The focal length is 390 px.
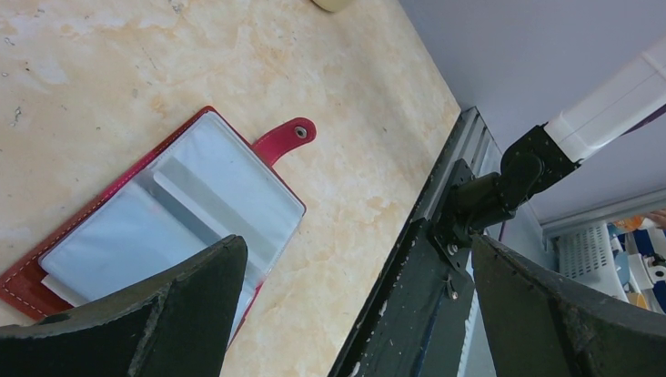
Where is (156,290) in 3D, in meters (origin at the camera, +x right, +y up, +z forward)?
(-0.040, -0.024, 0.092)

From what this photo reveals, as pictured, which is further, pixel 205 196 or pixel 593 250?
pixel 593 250

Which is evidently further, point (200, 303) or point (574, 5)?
point (574, 5)

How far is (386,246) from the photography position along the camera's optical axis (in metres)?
0.376

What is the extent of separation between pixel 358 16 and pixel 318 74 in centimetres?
16.1

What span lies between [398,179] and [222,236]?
0.250m

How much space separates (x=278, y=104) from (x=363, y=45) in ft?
0.679

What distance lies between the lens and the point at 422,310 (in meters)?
0.377

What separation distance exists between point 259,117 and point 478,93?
553 mm

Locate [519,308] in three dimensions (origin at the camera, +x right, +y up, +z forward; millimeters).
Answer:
(50, -32, 101)

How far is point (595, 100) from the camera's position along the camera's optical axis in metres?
0.385

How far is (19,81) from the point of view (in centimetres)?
19.9

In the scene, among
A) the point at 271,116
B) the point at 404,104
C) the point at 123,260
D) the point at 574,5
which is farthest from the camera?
the point at 574,5

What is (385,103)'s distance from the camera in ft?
1.579

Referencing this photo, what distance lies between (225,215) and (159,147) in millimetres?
56

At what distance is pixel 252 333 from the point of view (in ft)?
0.794

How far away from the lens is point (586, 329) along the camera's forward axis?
72 mm

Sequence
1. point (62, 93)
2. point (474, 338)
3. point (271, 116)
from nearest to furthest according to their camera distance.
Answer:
point (62, 93)
point (271, 116)
point (474, 338)

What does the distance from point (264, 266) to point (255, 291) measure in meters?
0.016

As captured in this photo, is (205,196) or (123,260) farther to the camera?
(205,196)

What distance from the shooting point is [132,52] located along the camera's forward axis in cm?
25.0

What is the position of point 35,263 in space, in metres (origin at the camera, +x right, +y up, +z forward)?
(-0.127, -0.032, 0.174)

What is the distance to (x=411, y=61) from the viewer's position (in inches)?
23.33
